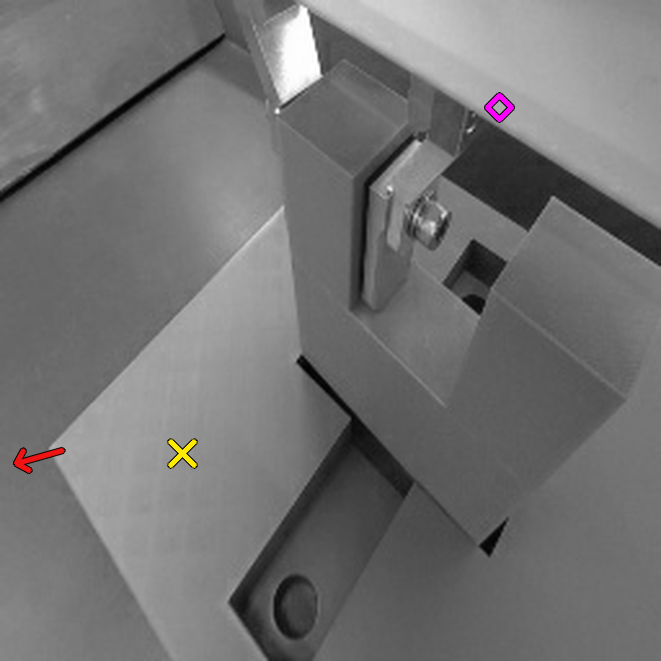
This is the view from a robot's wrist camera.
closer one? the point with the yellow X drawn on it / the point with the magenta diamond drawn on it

the point with the magenta diamond drawn on it

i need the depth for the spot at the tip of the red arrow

roughly 23.6 cm

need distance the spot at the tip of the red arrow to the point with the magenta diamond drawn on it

roughly 28.3 cm

